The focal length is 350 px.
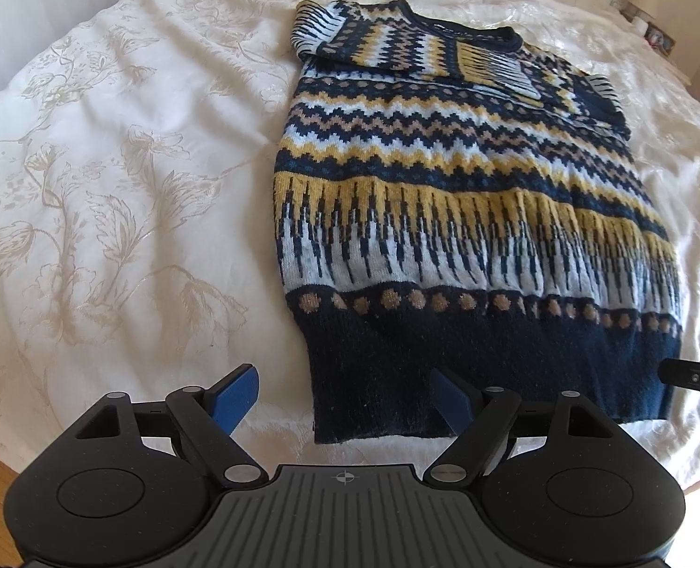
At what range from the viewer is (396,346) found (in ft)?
0.61

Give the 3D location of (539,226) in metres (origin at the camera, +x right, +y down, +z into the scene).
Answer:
(0.144, -0.044, 0.236)

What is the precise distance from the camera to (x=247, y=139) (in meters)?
0.25

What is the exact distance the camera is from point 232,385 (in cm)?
11.1

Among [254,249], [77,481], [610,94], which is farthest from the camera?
[610,94]

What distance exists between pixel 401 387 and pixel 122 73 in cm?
42.9

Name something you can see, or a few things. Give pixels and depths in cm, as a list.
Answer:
- cream bedspread (114, 213): 21.1 cm
- knitted sweater (466, 204): 24.7 cm

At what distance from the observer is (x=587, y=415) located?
7.5 centimetres

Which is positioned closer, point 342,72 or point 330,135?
point 330,135

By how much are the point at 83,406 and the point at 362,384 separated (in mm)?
170

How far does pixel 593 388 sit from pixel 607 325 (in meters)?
0.05

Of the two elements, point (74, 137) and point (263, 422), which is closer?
point (263, 422)

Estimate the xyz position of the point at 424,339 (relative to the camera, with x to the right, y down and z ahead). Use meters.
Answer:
(0.041, 0.030, 0.187)

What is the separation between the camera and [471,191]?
25.0 cm

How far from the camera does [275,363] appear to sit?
178 mm

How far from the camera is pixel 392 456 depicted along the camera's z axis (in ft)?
0.55

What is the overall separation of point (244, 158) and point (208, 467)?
0.23m

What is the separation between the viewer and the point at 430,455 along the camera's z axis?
167 millimetres
